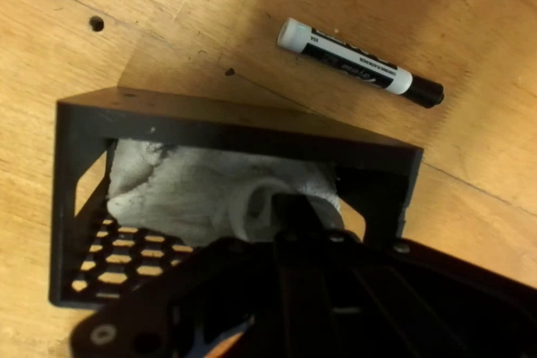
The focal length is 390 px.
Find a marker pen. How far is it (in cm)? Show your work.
Location: (360, 62)
Edges: (280, 30), (441, 102)
Size in pixels = sqrt((441 - 280)**2 + (102 - 30)**2) = 176 px
True size ~ 12.0 cm
Distance = focal length * true size / size in pixels = 390 * 12.0 / 176 = 26.6 cm
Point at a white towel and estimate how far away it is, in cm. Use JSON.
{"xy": [183, 191], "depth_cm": 19.6}
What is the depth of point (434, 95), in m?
0.27
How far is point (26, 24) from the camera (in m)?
0.25
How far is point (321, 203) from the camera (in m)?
0.17
